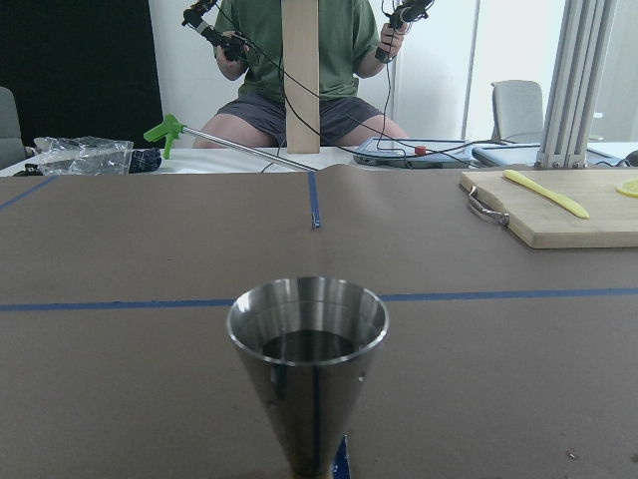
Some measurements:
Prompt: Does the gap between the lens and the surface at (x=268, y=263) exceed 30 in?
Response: No.

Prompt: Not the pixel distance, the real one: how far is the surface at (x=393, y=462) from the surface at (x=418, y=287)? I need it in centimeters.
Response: 18.3 cm.

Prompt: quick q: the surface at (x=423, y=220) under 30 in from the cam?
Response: Yes.

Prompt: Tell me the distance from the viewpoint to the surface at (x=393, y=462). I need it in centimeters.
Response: 22.8 cm.

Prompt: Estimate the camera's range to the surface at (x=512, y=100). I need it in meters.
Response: 2.089 m.

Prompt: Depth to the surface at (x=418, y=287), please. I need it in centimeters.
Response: 39.1 cm.

